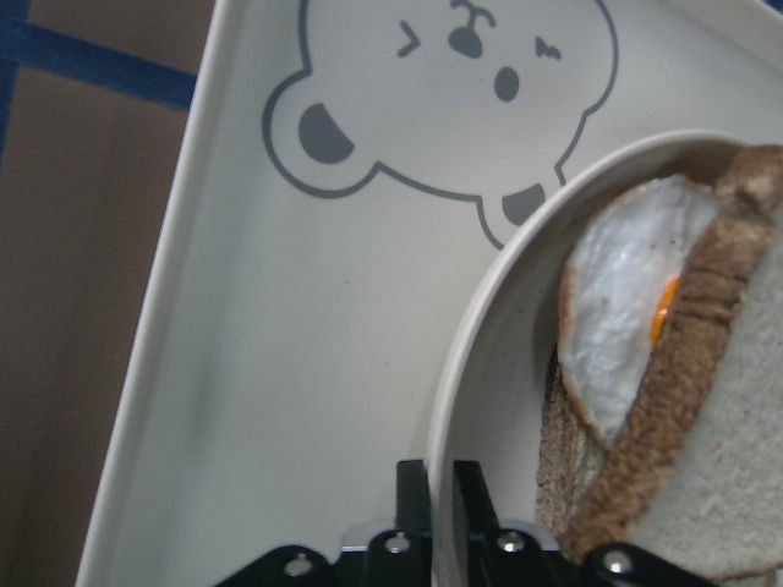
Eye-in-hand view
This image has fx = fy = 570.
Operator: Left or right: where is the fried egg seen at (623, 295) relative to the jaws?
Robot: right
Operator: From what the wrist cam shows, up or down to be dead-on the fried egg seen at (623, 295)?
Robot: up
